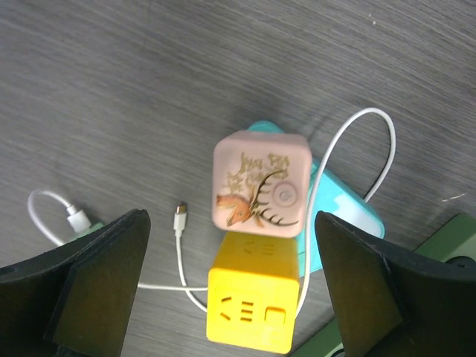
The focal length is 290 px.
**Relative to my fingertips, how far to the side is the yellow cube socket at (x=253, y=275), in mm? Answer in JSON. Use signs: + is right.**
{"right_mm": 13}

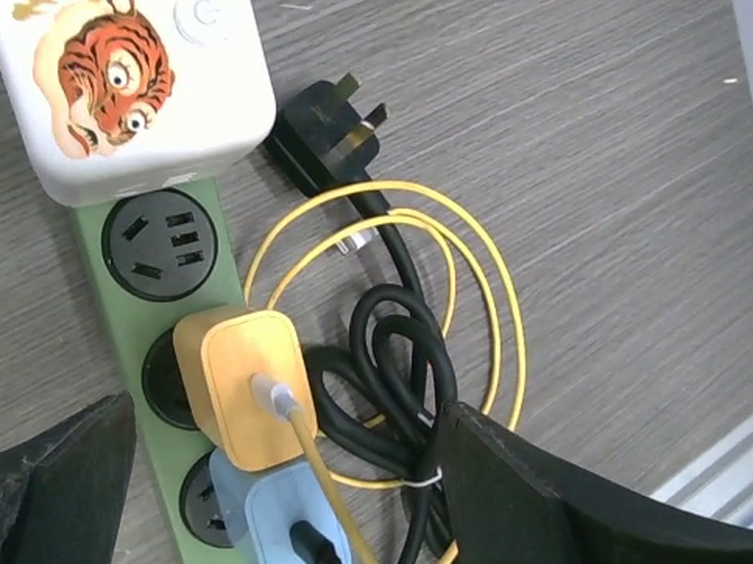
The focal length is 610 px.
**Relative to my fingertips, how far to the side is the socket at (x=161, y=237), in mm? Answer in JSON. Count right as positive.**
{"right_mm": -40}

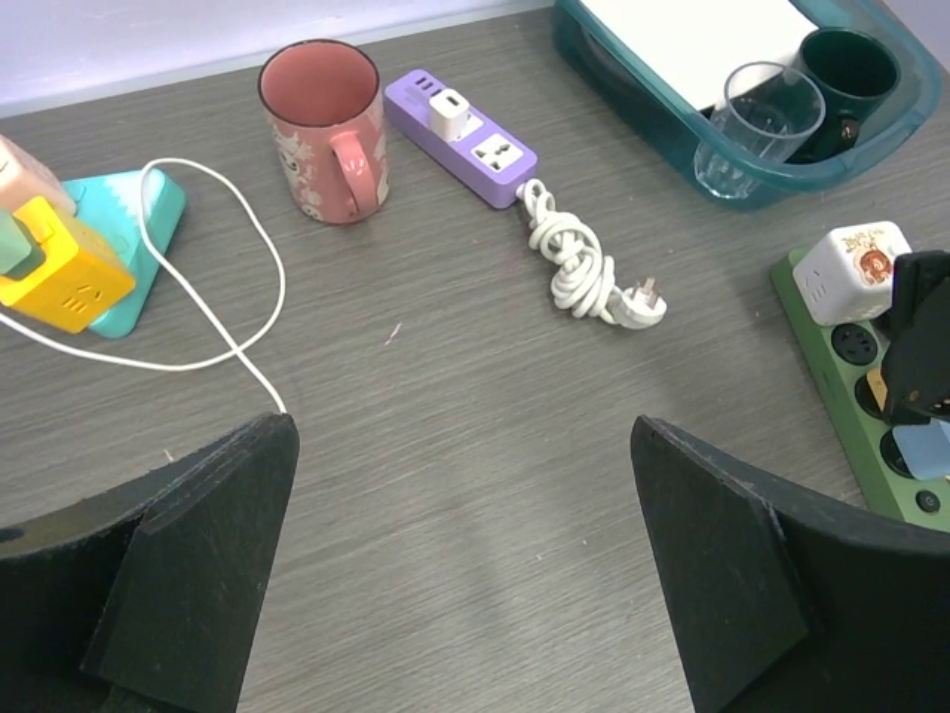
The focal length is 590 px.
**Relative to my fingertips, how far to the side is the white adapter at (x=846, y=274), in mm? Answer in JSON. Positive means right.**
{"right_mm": 271}

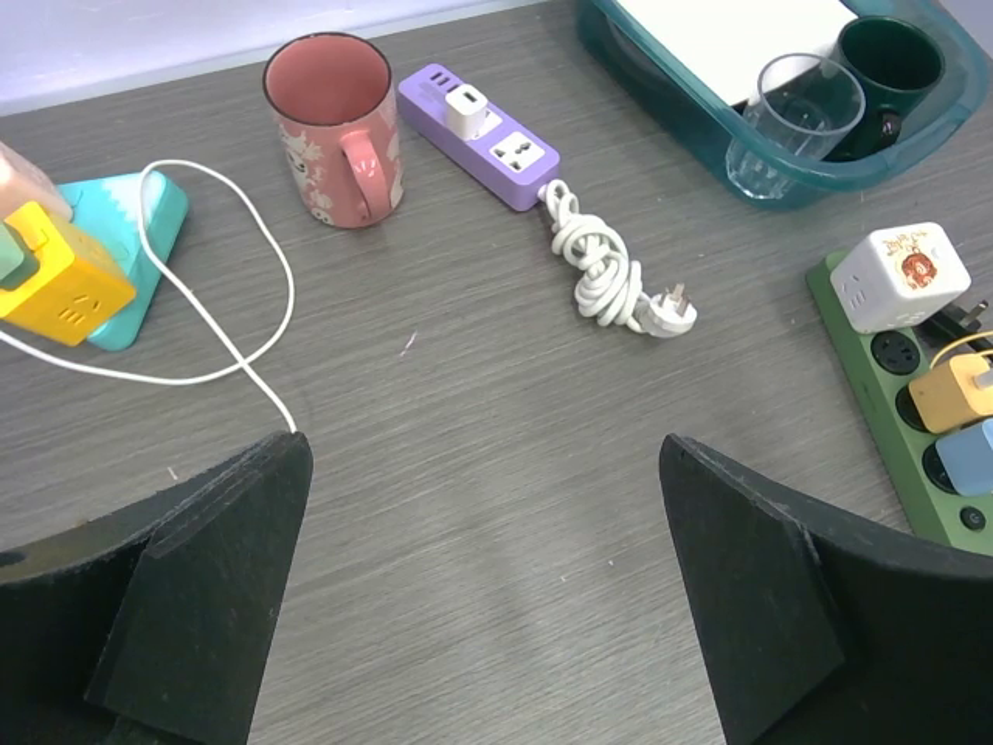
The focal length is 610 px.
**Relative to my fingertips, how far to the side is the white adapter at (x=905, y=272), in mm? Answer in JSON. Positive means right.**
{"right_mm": 280}

